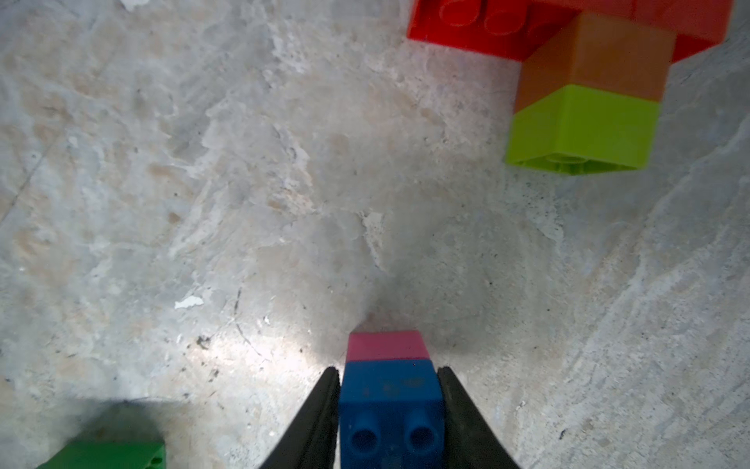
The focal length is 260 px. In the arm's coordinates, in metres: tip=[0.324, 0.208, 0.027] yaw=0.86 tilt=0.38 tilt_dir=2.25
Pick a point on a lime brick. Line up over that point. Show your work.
Lime brick: pixel (584, 130)
Going straight down, the gripper lands at: (383, 382)
Gap right in the image ≈ 0.063 m
Gap up in the image ≈ 0.082 m
Image right, in the arm's axes = (cos(yaw), sin(yaw)) = (cos(0.86), sin(0.86)) = (0.652, 0.758)
Image up, in the arm's axes = (-sin(yaw), cos(yaw)) = (-0.758, 0.652)
Move = gap right × image right + gap up × image up = 0.063 × (0.652, 0.758) + 0.082 × (-0.758, 0.652) = (-0.021, 0.101) m
New position = tip + move = (0.324, 0.208) + (-0.021, 0.101) = (0.303, 0.309) m
Length of the move = √((-0.021)² + 0.101²) = 0.103 m
Lined up before the move (within 0.02 m)? 0.103 ≥ 0.02, so no
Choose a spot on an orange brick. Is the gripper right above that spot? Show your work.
Orange brick: pixel (597, 56)
Going straight down, the gripper lands at: (383, 382)
Gap right in the image ≈ 0.065 m
Gap up in the image ≈ 0.104 m
Image right, in the arm's axes = (cos(yaw), sin(yaw)) = (cos(0.86), sin(0.86)) = (0.652, 0.758)
Image up, in the arm's axes = (-sin(yaw), cos(yaw)) = (-0.758, 0.652)
Move = gap right × image right + gap up × image up = 0.065 × (0.652, 0.758) + 0.104 × (-0.758, 0.652) = (-0.036, 0.117) m
New position = tip + move = (0.324, 0.208) + (-0.036, 0.117) = (0.288, 0.325) m
Length of the move = √((-0.036)² + 0.117²) = 0.122 m
Lined up (within 0.02 m)? 0.122 ≥ 0.02, so no
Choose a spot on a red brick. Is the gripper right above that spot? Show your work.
Red brick: pixel (486, 25)
Going straight down, the gripper lands at: (383, 382)
Gap right in the image ≈ 0.036 m
Gap up in the image ≈ 0.119 m
Image right, in the arm's axes = (cos(yaw), sin(yaw)) = (cos(0.86), sin(0.86)) = (0.652, 0.758)
Image up, in the arm's axes = (-sin(yaw), cos(yaw)) = (-0.758, 0.652)
Move = gap right × image right + gap up × image up = 0.036 × (0.652, 0.758) + 0.119 × (-0.758, 0.652) = (-0.067, 0.105) m
New position = tip + move = (0.324, 0.208) + (-0.067, 0.105) = (0.257, 0.313) m
Length of the move = √((-0.067)² + 0.105²) = 0.125 m
Lined up (within 0.02 m)? 0.125 ≥ 0.02, so no
